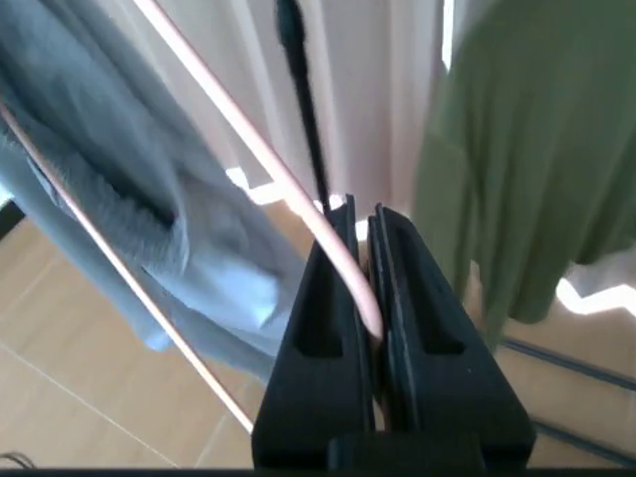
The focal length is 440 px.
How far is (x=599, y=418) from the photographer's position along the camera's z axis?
897 millimetres

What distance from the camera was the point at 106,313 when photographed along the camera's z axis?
124.6 centimetres

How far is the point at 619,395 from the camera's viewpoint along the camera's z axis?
91.1 centimetres

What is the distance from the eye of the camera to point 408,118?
0.793 metres

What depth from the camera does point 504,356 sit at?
3.301ft
